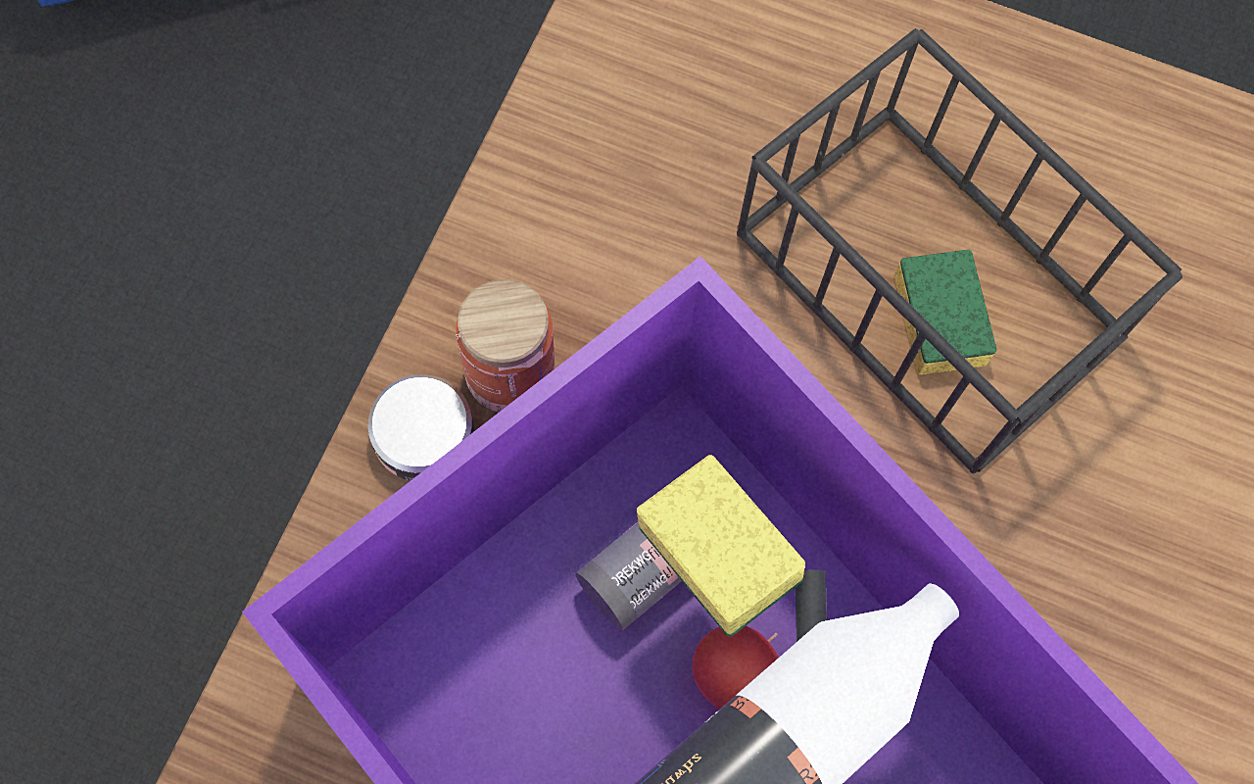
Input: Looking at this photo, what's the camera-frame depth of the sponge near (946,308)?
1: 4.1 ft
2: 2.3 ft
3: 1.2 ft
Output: 1
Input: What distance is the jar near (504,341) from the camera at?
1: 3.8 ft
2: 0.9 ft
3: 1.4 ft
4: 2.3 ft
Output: 1
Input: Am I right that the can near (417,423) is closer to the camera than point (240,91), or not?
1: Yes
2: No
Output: 1
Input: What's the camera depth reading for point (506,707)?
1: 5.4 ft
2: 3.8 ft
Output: 2
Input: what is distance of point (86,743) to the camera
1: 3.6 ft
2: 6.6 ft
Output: 2
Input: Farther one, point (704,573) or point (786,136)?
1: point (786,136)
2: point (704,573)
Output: 1
